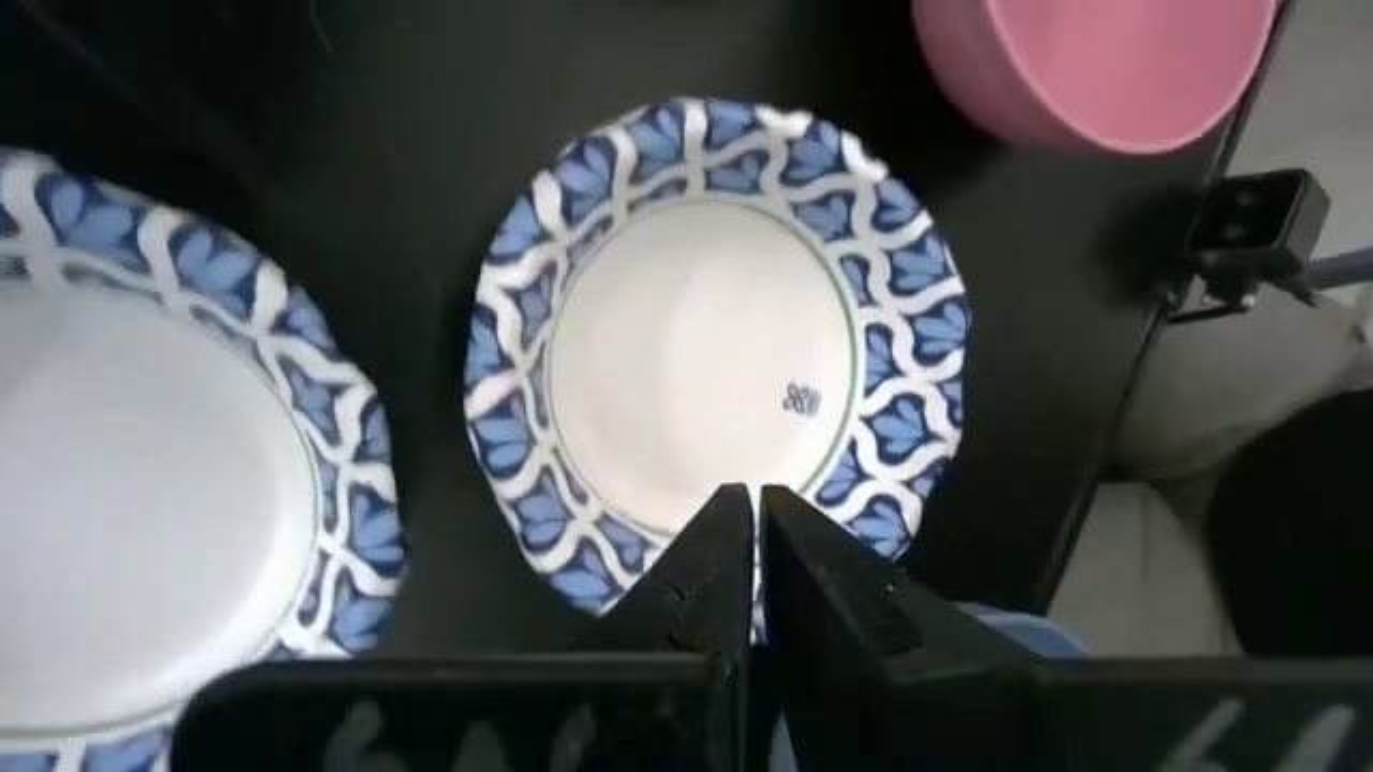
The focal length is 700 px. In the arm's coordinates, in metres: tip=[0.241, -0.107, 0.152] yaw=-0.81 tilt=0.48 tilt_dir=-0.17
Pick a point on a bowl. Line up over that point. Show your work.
Bowl: at (1112, 76)
Where the gripper would land: (558, 421)
Gap right in the image ≈ 0.233 m
Gap up in the image ≈ 0.144 m
Image right, in the arm's axes = (cos(yaw), sin(yaw)) = (cos(-0.81), sin(-0.81)) = (0.689, -0.724)
Image up, in the arm's axes = (-sin(yaw), cos(yaw)) = (0.724, 0.689)
Move = gap right × image right + gap up × image up = 0.233 × (0.689, -0.724) + 0.144 × (0.724, 0.689) = (0.265, -0.069) m
Target = tip + move = (0.241, -0.107) + (0.265, -0.069) = (0.506, -0.176) m
Distance to move = √(0.265² + (-0.069)²) = 0.274 m
Lined up already (within 0.02 m)? 0.274 ≥ 0.02, so no
